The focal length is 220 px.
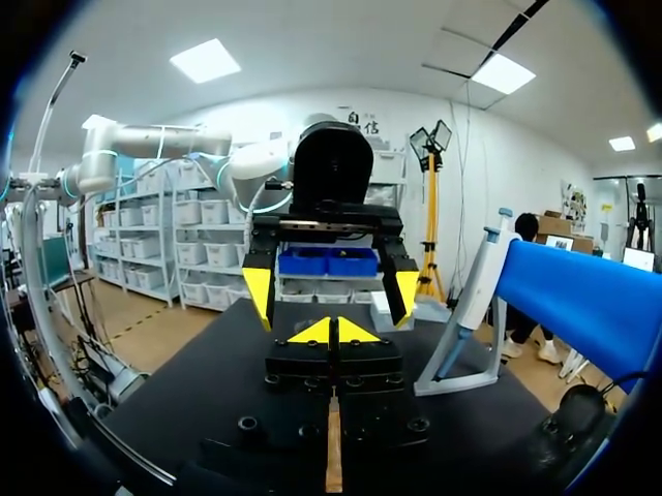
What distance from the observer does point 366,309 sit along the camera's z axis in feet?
2.131

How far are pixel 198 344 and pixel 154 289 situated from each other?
2.662m

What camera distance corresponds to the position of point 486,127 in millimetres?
2136

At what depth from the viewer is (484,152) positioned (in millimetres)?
2182

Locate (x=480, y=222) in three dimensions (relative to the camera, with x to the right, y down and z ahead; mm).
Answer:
(1798, -233, 2275)

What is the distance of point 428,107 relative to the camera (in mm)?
2140

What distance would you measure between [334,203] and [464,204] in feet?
8.567

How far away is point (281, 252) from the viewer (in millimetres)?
2054

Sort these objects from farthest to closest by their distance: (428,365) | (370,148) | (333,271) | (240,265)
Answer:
(240,265) > (333,271) > (428,365) > (370,148)

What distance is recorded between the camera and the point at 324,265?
1800mm

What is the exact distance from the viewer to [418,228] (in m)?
2.306

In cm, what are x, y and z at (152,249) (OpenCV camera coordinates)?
(-242.0, 10.7, 213.7)

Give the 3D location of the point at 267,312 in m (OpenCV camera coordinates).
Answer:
(-0.041, 0.043, 0.122)

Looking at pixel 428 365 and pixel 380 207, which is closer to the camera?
pixel 380 207

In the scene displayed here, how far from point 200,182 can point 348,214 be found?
221.6cm

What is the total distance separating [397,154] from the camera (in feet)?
5.687

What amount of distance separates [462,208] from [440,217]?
346mm

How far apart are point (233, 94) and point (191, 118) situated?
75.9cm

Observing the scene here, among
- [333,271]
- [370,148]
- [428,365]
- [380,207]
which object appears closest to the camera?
[370,148]

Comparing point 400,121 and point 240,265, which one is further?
point 400,121

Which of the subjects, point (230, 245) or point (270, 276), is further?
point (230, 245)

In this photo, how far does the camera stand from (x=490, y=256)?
195 millimetres

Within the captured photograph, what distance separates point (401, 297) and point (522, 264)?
6.21 inches
